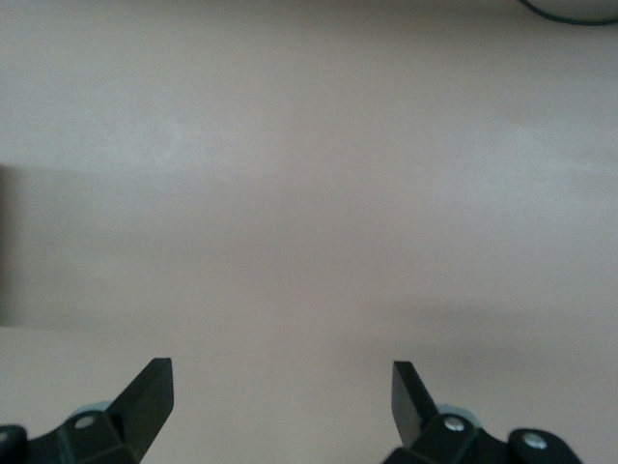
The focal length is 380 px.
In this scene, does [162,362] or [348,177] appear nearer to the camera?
[162,362]

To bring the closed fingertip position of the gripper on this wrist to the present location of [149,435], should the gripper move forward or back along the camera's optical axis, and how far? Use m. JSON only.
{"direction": "back", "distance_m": 0.038}

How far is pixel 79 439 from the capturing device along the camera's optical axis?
0.099m

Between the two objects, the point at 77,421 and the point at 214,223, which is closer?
the point at 77,421

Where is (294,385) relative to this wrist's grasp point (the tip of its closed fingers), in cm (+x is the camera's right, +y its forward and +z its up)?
(-1.6, 43.5, -18.4)

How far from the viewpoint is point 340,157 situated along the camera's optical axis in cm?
57.2

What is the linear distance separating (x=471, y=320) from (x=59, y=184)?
68.1 centimetres

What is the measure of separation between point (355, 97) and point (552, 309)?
459 mm

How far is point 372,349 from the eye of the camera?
1.954ft

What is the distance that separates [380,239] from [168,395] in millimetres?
468

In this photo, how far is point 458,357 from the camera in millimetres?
597

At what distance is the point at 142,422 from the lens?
0.404 feet

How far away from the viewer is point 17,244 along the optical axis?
0.580 m

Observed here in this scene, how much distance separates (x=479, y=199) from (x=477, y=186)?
21 mm

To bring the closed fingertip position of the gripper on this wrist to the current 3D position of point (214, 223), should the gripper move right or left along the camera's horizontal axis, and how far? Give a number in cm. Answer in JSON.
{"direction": "left", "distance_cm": 13.9}

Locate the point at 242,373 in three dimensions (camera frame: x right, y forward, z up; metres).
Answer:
(-0.110, 0.597, -0.224)

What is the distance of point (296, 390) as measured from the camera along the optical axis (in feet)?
1.968

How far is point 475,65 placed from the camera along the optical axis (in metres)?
0.563

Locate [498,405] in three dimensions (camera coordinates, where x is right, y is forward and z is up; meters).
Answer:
(0.305, 0.603, -0.280)

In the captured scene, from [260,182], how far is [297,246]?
115mm

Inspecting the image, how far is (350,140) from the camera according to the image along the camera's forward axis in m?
0.571

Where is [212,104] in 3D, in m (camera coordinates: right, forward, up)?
(-0.150, 0.566, 0.195)

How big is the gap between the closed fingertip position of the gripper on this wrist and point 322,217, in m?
0.425

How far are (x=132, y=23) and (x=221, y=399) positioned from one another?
1.962 feet

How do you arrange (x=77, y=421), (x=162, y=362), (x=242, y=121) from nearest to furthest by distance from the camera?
(x=77, y=421), (x=162, y=362), (x=242, y=121)

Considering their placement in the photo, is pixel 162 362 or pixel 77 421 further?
pixel 162 362

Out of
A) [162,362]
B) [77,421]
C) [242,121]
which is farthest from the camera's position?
[242,121]
